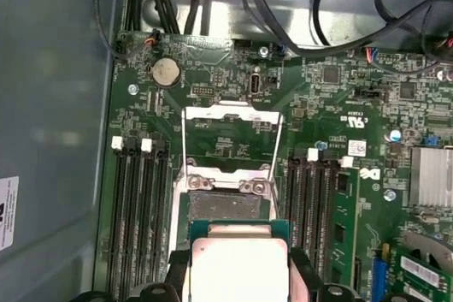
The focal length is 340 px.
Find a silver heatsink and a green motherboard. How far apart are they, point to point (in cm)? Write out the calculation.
Silver heatsink: pixel (444, 174), depth ≈ 23.7 cm
Green motherboard: pixel (353, 135), depth ≈ 25.1 cm
Difference in the image plane ≈ 6.6 cm
Depth difference = 25.1 - 23.7 = 1.4 cm
Straight-line distance = √(difference in the image plane² + depth difference²) = √(6.6² + 1.4²) = 6.7 cm
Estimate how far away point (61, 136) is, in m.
0.184
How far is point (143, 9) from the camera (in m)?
0.273
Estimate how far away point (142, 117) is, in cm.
25.1
